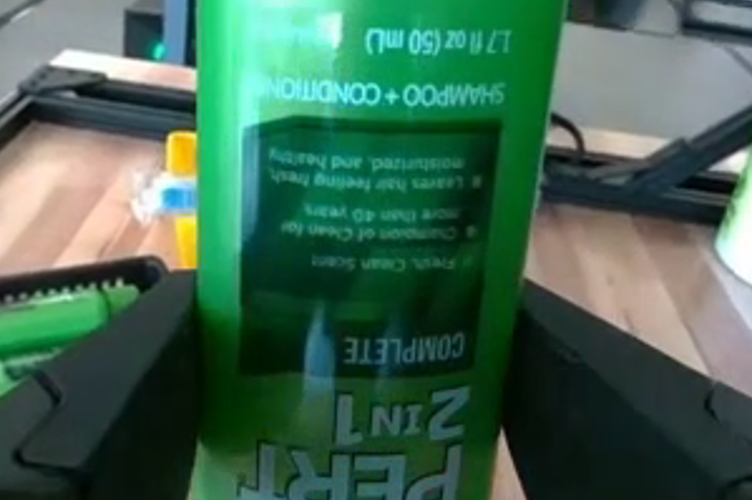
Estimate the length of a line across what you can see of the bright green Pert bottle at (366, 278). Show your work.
Real size ≈ 3.4 cm
Edges: (199, 277), (518, 280)
Size in the image = √((518 − 199)² + (280 − 277)²) = 319 px
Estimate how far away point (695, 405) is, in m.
0.069
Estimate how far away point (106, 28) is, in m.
3.692
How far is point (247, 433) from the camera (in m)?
0.090
